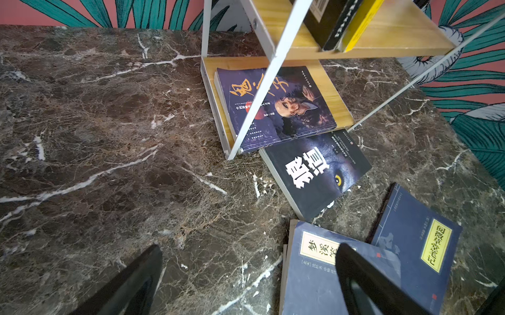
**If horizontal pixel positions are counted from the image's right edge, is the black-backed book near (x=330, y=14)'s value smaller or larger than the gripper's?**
smaller

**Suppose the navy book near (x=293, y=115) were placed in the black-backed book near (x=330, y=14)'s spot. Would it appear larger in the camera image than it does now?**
yes

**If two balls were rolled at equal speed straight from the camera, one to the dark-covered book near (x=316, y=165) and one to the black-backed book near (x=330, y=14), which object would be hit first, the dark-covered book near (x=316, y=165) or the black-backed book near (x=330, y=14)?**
the black-backed book

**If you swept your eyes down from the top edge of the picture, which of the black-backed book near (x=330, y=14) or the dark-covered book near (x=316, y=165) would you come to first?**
the black-backed book

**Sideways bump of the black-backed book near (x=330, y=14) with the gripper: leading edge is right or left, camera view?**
right

